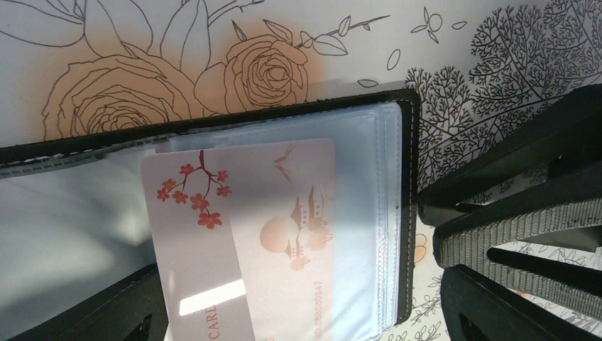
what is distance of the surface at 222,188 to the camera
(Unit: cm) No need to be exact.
Approx. 9 centimetres.

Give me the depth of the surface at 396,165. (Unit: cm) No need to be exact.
Approx. 12 centimetres.

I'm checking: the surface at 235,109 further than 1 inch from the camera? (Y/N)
Y.

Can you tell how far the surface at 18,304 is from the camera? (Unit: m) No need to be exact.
Approx. 0.09 metres.

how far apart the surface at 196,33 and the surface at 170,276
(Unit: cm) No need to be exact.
Approx. 7 centimetres.

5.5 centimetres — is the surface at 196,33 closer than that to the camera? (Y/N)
N.

